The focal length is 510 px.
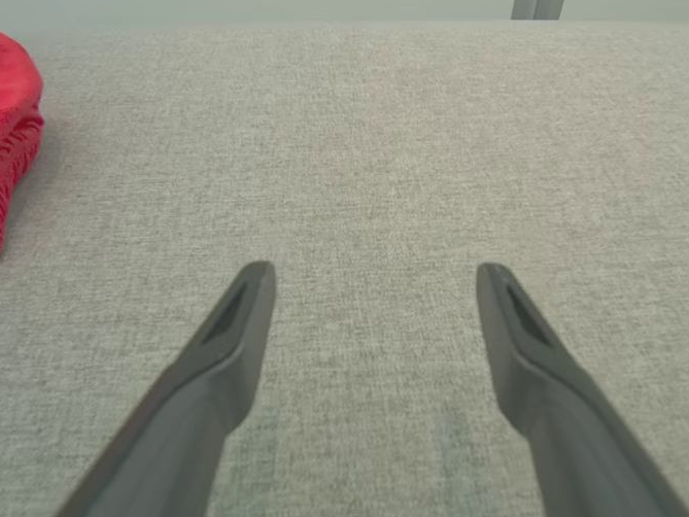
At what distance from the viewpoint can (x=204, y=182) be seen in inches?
7.28

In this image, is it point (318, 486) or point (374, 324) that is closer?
point (318, 486)

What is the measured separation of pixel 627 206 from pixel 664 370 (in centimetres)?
6.7

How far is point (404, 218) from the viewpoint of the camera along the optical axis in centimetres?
17.1

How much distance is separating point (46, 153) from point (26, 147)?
2.1 centimetres

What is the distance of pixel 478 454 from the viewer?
11.9 centimetres

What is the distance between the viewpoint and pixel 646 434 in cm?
12.1

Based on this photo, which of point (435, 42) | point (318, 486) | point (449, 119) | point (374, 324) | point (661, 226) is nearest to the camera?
point (318, 486)

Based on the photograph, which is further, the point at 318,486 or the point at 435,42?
the point at 435,42

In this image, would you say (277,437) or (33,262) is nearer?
(277,437)

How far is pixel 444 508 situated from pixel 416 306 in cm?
5.5

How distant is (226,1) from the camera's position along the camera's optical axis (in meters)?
0.587

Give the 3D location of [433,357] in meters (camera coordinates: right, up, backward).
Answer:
(0.024, -0.027, -0.135)

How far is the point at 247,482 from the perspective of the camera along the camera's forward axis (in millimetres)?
115

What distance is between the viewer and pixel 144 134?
0.208 m

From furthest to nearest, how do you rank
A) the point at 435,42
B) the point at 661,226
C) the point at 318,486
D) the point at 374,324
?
the point at 435,42 > the point at 661,226 > the point at 374,324 > the point at 318,486

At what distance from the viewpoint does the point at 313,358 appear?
13.5 cm

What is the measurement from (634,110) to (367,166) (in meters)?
0.131

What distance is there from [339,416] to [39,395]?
0.076 meters

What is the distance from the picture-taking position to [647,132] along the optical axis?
0.688 feet

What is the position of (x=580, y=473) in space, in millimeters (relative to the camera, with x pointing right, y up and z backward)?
(32, -29, -67)

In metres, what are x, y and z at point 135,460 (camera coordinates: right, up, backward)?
(-0.028, -0.027, -0.067)
